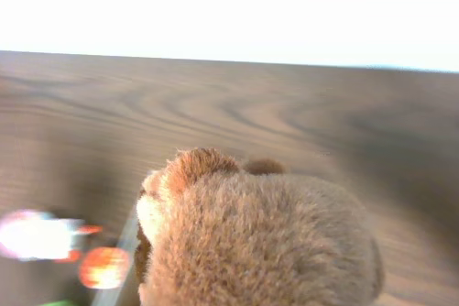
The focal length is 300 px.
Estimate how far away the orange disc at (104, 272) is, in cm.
41.7
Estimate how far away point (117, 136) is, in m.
0.50
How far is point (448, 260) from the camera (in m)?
0.34
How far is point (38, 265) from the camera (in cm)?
43.3
